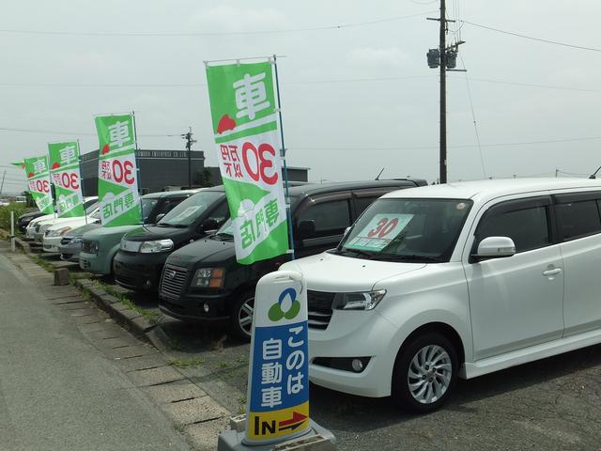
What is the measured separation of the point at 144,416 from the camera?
4.60 metres

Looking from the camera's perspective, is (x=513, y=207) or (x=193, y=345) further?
(x=193, y=345)

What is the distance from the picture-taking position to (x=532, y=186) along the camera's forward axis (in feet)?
17.2

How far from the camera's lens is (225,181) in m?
5.97

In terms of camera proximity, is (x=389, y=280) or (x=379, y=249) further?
(x=379, y=249)

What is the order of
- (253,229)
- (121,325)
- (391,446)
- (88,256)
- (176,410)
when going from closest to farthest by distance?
(391,446) < (176,410) < (253,229) < (121,325) < (88,256)

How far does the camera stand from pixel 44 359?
6258 millimetres

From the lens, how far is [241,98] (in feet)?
19.4

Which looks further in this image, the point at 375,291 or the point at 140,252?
the point at 140,252

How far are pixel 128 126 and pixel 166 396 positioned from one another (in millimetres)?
6835

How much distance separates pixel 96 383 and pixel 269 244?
2.15m

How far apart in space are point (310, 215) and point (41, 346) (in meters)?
3.61

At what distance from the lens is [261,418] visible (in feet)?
10.7

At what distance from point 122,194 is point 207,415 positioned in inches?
255

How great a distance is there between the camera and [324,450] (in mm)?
3242

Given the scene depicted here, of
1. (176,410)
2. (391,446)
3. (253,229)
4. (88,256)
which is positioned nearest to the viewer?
(391,446)

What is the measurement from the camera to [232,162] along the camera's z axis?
19.6ft

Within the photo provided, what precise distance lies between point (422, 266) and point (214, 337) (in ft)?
10.5

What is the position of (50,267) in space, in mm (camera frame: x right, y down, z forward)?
(-6208, 1037, 14117)

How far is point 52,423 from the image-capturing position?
4434 millimetres

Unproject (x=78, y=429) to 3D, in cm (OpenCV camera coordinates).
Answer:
(-168, 155, 431)

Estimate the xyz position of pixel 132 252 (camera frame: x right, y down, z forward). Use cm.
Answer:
(-254, 41, 862)

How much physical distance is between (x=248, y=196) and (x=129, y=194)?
4953mm
